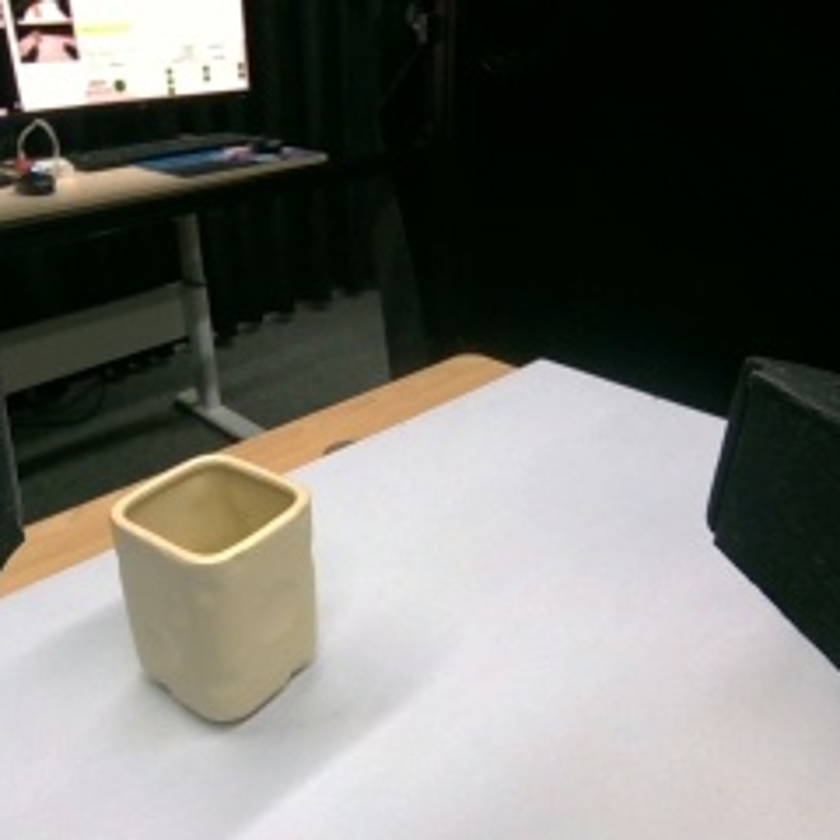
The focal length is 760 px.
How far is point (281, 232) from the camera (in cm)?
268.0
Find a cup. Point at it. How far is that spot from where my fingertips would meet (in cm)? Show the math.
Where the fingertips would meet: at (379, 434), depth ≈ 11.2 cm
Cup: at (211, 526), depth ≈ 42.7 cm
Ahead = object depth - fingertip depth = 42.7 - 11.2 = 31.5 cm
Right of the fingertips ≈ -6.6 cm
Down from the fingertips ≈ 5.7 cm
Total distance = sqrt(ahead^2 + right^2 + down^2) = sqrt(31.5^2 + (-6.6)^2 + 5.7^2) = 32.7 cm
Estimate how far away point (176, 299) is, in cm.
203.3
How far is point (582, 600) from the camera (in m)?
0.458
